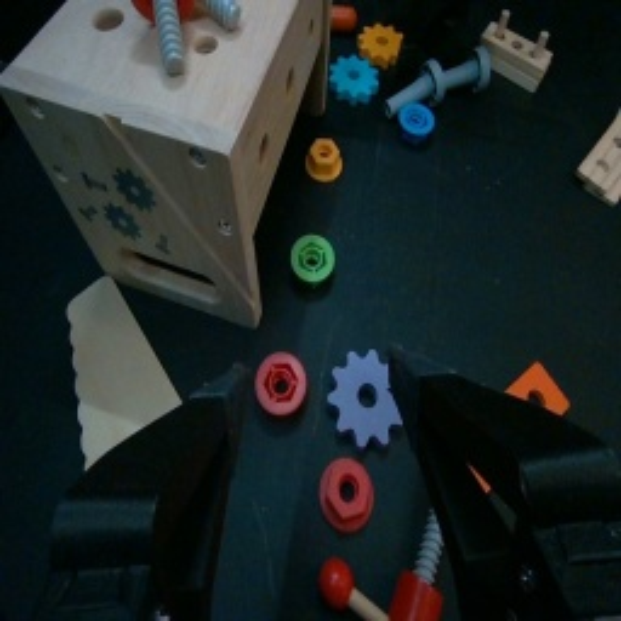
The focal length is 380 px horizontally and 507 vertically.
- distance camera to the red nut at <348, 496>: 0.224 m.
- width of the green nut at <311, 255>: 0.031 m.
- the green nut at <311, 255> distance from lens: 0.280 m.
- more distant of the wooden box / the purple-blue gear: The purple-blue gear.
- the red nut at <348, 496> ↔ the green nut at <311, 255> distance: 0.128 m.
